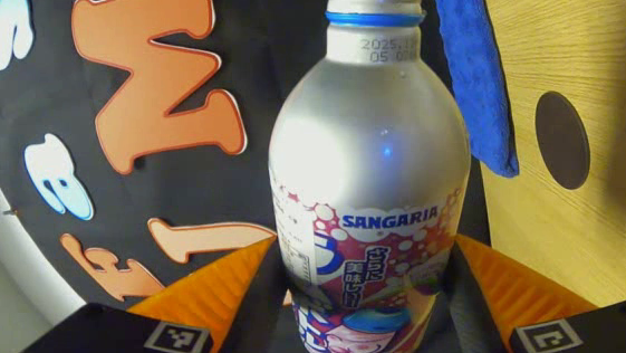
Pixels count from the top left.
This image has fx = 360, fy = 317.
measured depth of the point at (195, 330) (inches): 3.3
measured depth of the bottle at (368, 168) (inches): 3.5
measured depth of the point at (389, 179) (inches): 3.5
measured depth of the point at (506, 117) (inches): 14.3
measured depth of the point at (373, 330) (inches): 4.8
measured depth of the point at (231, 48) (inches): 20.1
